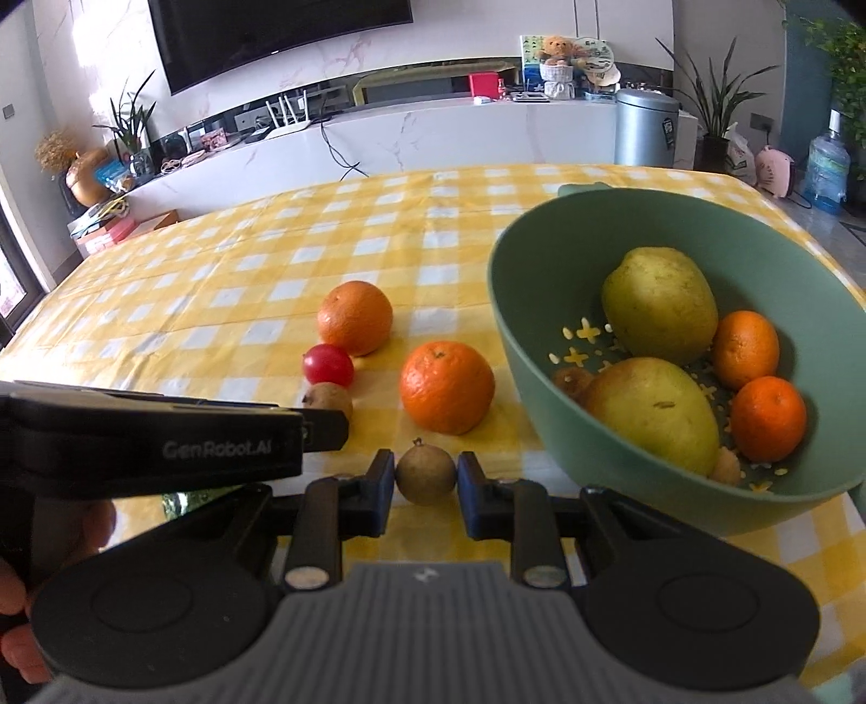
[request] Does nudging the green fruit at x=656, y=299 toward the left edge of the picture mean closing in on the orange at x=446, y=382 sideways?
[reply] yes
[request] Does a push to the left in the image carry the orange at x=446, y=382 away from or toward the green fruit at x=656, y=299?
[reply] away from
